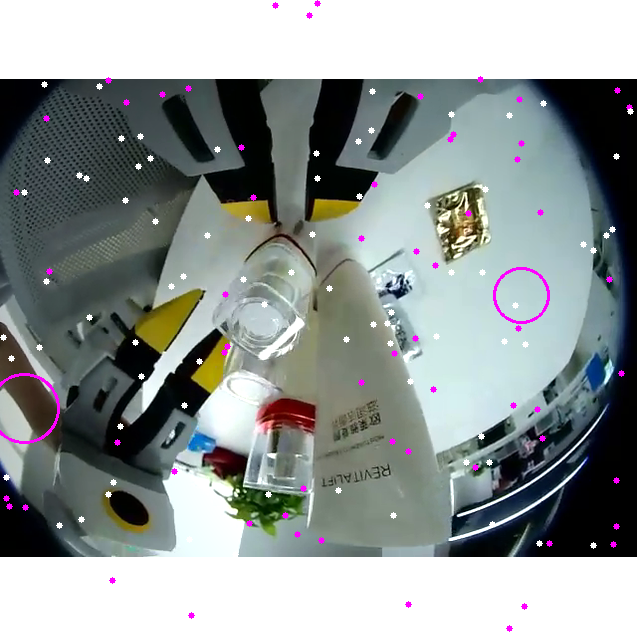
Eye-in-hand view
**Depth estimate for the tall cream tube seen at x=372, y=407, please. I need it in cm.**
6.2

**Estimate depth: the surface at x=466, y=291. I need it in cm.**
17.6

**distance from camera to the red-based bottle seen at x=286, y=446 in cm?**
8.8

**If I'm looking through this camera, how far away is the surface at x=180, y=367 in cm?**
12.5

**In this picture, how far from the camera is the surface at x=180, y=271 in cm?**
19.8

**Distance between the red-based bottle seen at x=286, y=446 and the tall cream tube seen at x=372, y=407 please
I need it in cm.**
5.3

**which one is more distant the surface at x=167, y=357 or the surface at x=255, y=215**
surface at x=167, y=357

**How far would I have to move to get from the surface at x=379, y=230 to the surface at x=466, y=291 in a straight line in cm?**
12.6

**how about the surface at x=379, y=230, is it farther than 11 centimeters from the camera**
yes

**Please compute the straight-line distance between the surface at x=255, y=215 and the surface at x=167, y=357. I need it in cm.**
31.8

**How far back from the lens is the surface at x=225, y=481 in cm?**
67.3

